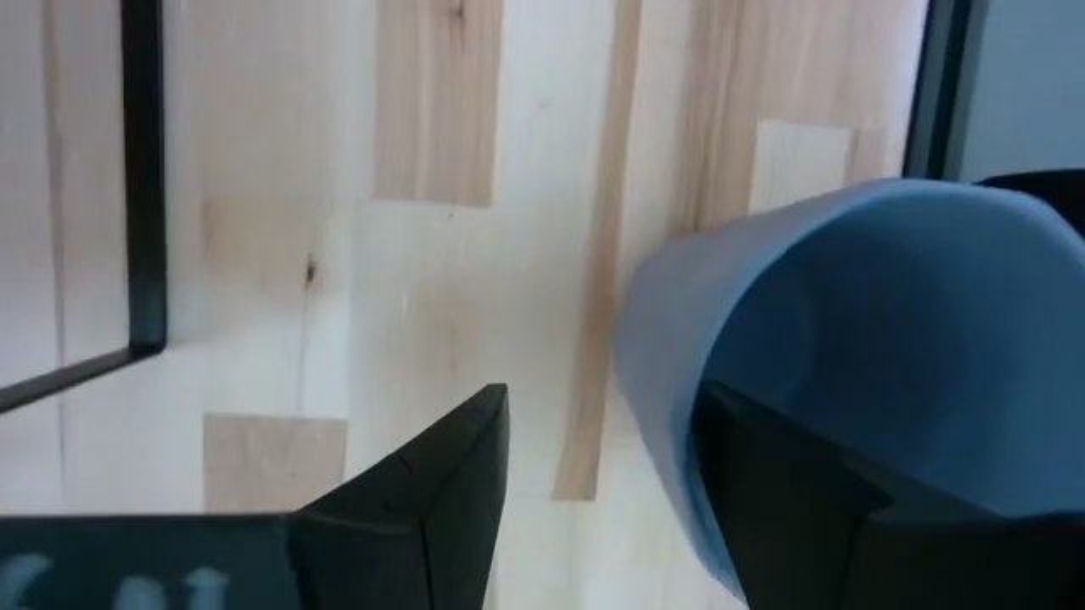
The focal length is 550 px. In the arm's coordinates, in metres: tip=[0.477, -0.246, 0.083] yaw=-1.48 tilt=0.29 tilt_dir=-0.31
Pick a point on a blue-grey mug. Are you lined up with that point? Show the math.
Blue-grey mug: at (814, 341)
Going straight down, the gripper lands at: (551, 348)
Offset right in the picture ≈ 0.088 m
Offset up in the picture ≈ 0.002 m
Picture right, in the arm's axes = (cos(yaw), sin(yaw)) = (cos(-1.48), sin(-1.48)) = (0.091, -0.996)
Picture up, in the arm's axes = (-sin(yaw), cos(yaw)) = (0.996, 0.091)
Move = offset right × picture right + offset up × picture up = 0.088 × (0.091, -0.996) + 0.002 × (0.996, 0.091) = (0.010, -0.087) m
New position = tip + move = (0.477, -0.246) + (0.010, -0.087) = (0.487, -0.333) m
Distance to move = √(0.010² + (-0.087)²) = 0.088 m
Lined up (within 0.02 m)? 0.088 ≥ 0.02, so no
